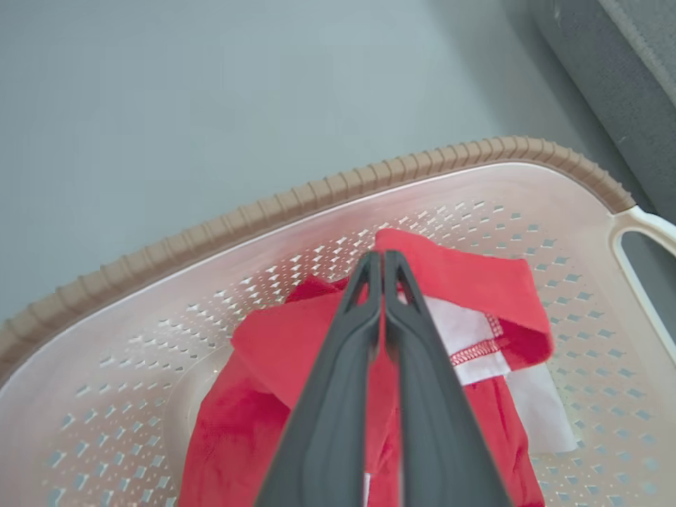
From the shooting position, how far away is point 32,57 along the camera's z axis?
0.21 m

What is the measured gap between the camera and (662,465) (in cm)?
14.2

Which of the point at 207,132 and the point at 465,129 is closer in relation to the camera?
the point at 207,132

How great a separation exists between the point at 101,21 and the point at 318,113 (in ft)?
0.50

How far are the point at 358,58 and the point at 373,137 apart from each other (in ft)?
0.24

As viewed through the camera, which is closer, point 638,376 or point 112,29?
point 638,376

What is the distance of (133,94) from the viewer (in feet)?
0.73

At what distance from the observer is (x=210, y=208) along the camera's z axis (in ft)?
0.72

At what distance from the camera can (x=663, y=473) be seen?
0.460 feet

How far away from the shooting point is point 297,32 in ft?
0.87

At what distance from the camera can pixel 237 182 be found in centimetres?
22.7

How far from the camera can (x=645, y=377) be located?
0.15 meters

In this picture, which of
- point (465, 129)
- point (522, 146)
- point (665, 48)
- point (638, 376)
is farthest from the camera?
point (465, 129)

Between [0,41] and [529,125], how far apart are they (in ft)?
1.29

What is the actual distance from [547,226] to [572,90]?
0.23 m

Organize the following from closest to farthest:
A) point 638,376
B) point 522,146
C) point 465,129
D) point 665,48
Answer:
1. point 522,146
2. point 638,376
3. point 665,48
4. point 465,129

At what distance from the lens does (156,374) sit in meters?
0.17

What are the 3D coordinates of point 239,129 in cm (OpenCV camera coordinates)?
(-6.5, -8.3, 23.5)

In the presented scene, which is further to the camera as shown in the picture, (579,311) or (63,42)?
(63,42)

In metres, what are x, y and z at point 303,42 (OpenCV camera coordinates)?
(-0.027, -0.164, 0.265)

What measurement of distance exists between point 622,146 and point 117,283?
0.35m

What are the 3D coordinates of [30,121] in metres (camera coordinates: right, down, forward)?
(-0.177, -0.076, 0.204)

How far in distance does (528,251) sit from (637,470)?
119mm
